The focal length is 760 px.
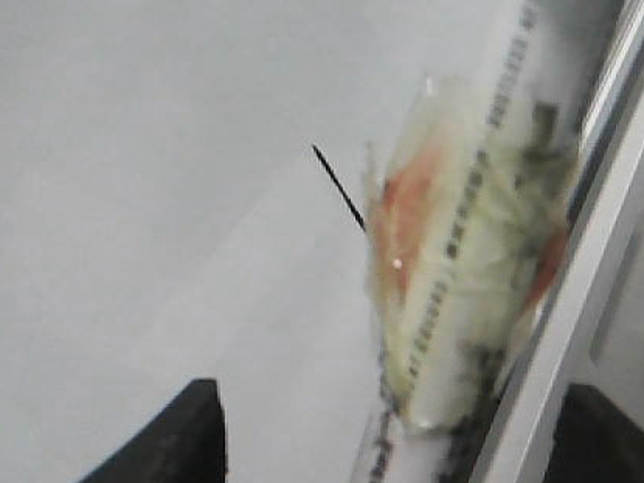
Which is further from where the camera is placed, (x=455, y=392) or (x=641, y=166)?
(x=641, y=166)

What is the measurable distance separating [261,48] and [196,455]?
0.15 metres

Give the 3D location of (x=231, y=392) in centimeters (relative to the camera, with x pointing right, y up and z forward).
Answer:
(-2.4, -4.0, 20.7)

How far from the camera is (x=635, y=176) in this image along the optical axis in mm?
358

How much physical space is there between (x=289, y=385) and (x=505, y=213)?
0.14m

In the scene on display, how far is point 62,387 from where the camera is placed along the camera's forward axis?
177mm

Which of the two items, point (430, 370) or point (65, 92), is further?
point (65, 92)

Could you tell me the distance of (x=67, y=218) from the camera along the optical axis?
0.18 meters

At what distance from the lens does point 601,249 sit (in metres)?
0.34

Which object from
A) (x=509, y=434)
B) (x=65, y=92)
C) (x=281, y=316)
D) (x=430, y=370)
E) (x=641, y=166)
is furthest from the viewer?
(x=641, y=166)

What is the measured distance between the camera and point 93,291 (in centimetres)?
18.4

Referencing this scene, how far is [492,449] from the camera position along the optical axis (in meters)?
0.30

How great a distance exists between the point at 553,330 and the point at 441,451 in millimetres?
238

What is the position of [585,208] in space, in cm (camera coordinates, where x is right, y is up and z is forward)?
(12.4, 1.5, 35.2)

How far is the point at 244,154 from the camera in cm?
21.4

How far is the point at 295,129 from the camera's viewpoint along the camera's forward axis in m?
0.23

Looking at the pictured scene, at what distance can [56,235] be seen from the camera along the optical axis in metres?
0.18

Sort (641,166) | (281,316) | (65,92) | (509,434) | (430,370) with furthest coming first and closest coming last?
(641,166) > (509,434) > (281,316) > (65,92) > (430,370)

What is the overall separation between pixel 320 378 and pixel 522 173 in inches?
5.87

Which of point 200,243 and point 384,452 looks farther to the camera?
point 200,243

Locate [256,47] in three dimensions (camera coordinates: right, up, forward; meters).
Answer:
(-0.018, 0.055, 0.219)

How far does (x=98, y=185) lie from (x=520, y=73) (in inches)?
4.93

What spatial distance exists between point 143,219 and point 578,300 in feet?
0.69
